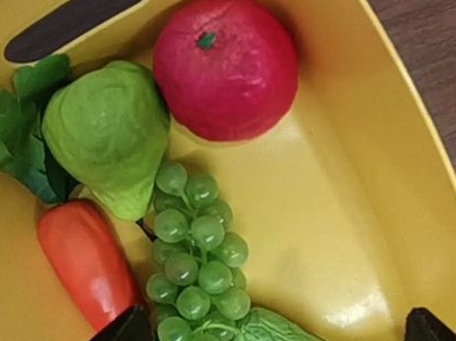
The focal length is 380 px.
[request] Would a leftward sideways sweep of the gripper, in the camera's view, be the direction that could clip the orange carrot near (86, 259)?
[reply] Yes.
[request] Picture this frame reflected across its horizontal center line. On which side of the red apple near (225, 65), left or right, does the orange carrot near (86, 259) land?
[reply] Left.
[request] Does the part of the yellow basket near (409, 182) lie within pixel columns width / 2 to width?
[reply] Yes.
[request] If this image were spun half a turn, would the gripper appear left of the green pear near (108, 132)?
[reply] Yes.
[request] Suppose I mirror this picture across its horizontal axis. Would the yellow basket near (409, 182) then appear on the left or right?
[reply] Right.
